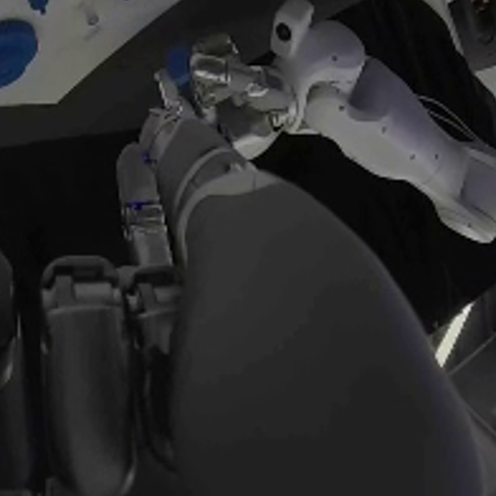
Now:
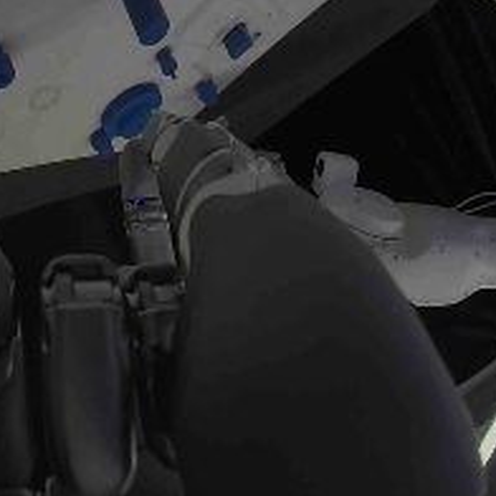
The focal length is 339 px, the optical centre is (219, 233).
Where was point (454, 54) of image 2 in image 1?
[383, 51]
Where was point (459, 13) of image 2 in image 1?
[391, 12]
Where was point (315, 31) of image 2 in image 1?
out of view
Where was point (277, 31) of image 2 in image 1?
out of view
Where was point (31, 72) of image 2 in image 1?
out of view
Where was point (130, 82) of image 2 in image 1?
out of view
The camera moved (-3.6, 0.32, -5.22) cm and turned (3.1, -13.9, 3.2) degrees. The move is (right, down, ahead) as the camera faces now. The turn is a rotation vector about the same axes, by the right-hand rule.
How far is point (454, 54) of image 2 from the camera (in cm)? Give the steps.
In image 1: (383, 51)
Lens distortion: too large to triangulate
Estimated depth: about 105.4 cm
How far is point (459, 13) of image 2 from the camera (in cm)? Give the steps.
In image 1: (391, 12)
Lens distortion: too large to triangulate
Estimated depth: about 105.7 cm
